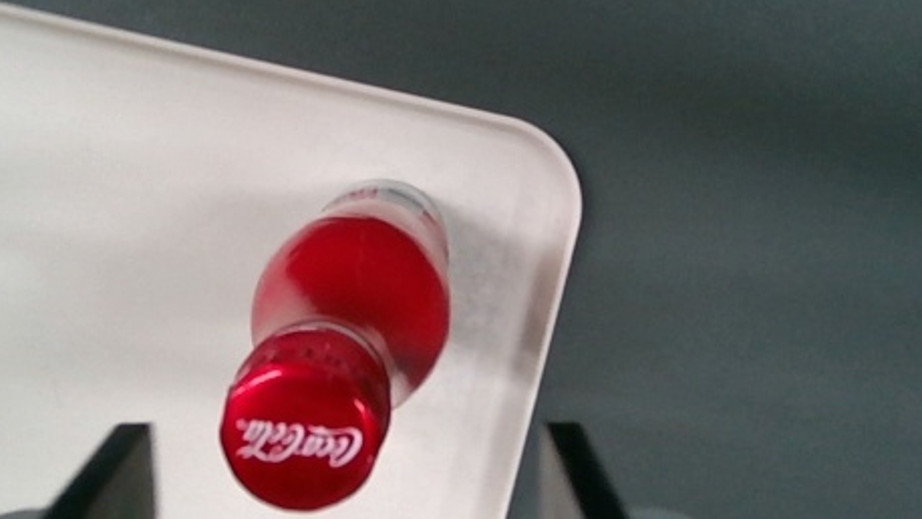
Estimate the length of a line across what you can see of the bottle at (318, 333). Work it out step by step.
Actual span ≈ 4.0 cm
Edge pixels: (253, 301), (419, 384)
Span in pixels = √((419 - 253)² + (384 - 301)²) = 186 px
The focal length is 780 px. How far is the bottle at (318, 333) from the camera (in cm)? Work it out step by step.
Depth = focal length · actual span / span in pixels = 780 · 4.0 / 186 = 16.8 cm
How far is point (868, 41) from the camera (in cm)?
30.4
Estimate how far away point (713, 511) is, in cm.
31.7
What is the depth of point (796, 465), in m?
0.315
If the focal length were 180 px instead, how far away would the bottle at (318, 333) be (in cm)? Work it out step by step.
Depth = focal length · actual span / span in pixels = 180 · 4.0 / 186 = 3.9 cm
